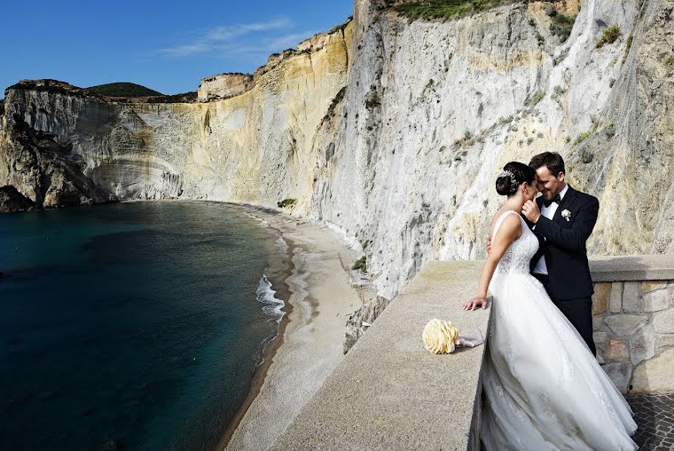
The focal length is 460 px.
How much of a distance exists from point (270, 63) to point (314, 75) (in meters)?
9.49

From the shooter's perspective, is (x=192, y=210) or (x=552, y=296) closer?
(x=552, y=296)

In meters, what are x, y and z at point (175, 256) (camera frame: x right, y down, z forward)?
(-12.39, 2.33, 35.82)

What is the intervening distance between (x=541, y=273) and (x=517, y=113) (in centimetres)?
1418

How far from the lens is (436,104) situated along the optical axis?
22211 mm

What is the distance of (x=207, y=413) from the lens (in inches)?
528

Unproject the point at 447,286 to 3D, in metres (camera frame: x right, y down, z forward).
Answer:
(1.02, 0.56, 4.17)

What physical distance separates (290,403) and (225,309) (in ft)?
33.4

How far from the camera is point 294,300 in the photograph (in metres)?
22.4

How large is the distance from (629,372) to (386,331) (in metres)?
2.50

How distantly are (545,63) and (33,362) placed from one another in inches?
873

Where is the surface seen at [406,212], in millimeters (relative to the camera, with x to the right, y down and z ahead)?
(3229, -600, 20986)

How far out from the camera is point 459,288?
406cm

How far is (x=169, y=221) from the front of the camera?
5524 cm

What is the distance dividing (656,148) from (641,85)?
131 cm

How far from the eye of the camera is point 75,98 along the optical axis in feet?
241

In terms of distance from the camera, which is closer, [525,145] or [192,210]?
[525,145]

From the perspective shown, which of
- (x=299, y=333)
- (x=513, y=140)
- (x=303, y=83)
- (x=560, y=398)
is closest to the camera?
(x=560, y=398)

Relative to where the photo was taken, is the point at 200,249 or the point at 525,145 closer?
the point at 525,145

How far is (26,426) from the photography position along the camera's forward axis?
1367 centimetres

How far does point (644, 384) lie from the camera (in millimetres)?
4020

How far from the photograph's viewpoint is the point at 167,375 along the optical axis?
628 inches

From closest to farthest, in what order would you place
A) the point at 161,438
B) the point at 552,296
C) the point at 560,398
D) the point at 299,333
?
1. the point at 560,398
2. the point at 552,296
3. the point at 161,438
4. the point at 299,333
